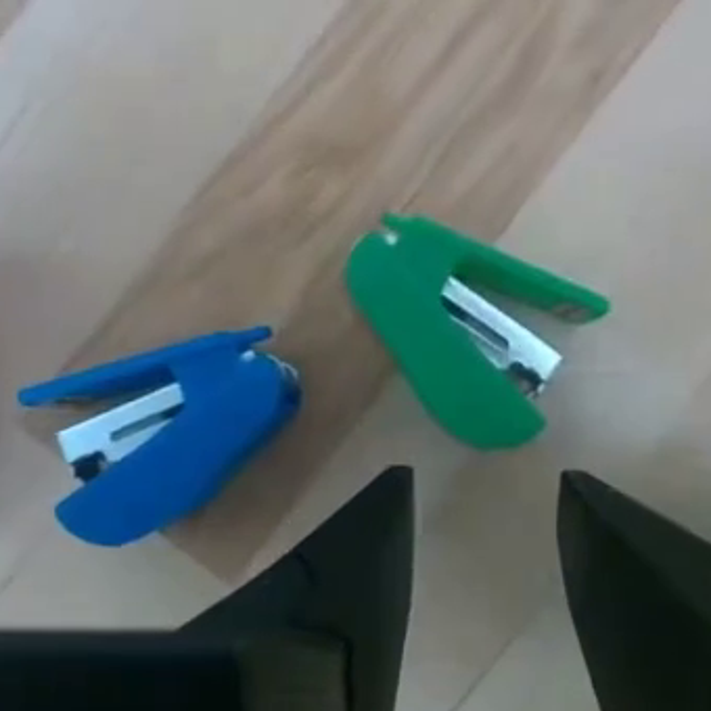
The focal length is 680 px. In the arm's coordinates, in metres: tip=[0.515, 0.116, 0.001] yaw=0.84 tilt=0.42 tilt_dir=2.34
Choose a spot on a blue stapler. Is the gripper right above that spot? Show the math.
Blue stapler: at (155, 452)
Spot straight below the gripper: (483, 490)
Offset right in the image: about -0.049 m
Offset up in the image: about 0.007 m
Image right, in the arm's axes = (cos(yaw), sin(yaw)) = (cos(0.84), sin(0.84)) = (0.667, 0.745)
Image up, in the arm's axes = (-sin(yaw), cos(yaw)) = (-0.745, 0.667)
Move = offset right * image right + offset up * image up = -0.049 * (0.667, 0.745) + 0.007 * (-0.745, 0.667) = (-0.038, -0.032) m
New position = tip + move = (0.515, 0.116) + (-0.038, -0.032) = (0.477, 0.084) m
Distance to move = sqrt((-0.038)^2 + (-0.032)^2) = 0.050 m
Lined up (within 0.02 m)? 0.050 >= 0.02, so no
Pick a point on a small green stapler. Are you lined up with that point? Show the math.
Small green stapler: at (475, 362)
Spot straight below the gripper: (483, 490)
Offset right in the image: about -0.002 m
Offset up in the image: about 0.021 m
Image right, in the arm's axes = (cos(yaw), sin(yaw)) = (cos(0.84), sin(0.84)) = (0.667, 0.745)
Image up, in the arm's axes = (-sin(yaw), cos(yaw)) = (-0.745, 0.667)
Move = offset right * image right + offset up * image up = -0.002 * (0.667, 0.745) + 0.021 * (-0.745, 0.667) = (-0.017, 0.013) m
New position = tip + move = (0.515, 0.116) + (-0.017, 0.013) = (0.498, 0.129) m
Distance to move = sqrt((-0.017)^2 + 0.013^2) = 0.021 m
Lined up (within 0.02 m)? 0.021 >= 0.02, so no
